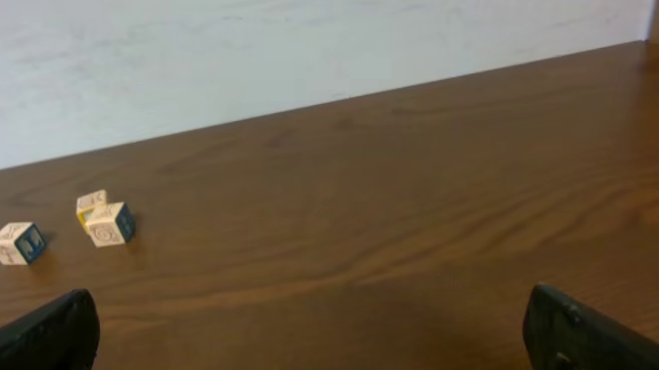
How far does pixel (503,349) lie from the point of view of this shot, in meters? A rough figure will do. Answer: about 0.27 m
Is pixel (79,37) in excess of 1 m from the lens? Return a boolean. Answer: false
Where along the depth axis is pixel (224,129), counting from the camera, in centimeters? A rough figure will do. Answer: about 59 cm
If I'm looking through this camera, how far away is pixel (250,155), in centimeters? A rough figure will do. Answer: about 52 cm
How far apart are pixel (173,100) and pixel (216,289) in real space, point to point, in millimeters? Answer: about 332 mm
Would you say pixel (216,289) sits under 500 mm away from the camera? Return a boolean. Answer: true
